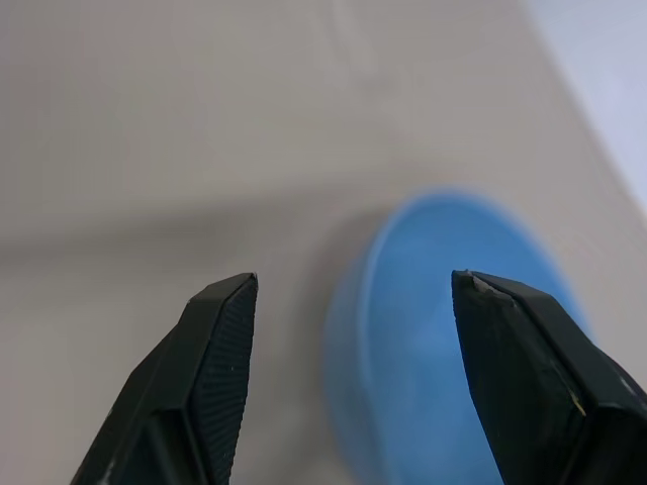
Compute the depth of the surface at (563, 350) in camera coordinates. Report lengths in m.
0.06 m
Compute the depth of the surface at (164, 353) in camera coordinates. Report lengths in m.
0.07 m
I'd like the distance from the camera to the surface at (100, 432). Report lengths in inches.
2 in
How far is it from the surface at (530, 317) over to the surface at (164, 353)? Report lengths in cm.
6 cm
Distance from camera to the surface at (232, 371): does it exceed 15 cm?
No
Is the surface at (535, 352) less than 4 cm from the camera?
No
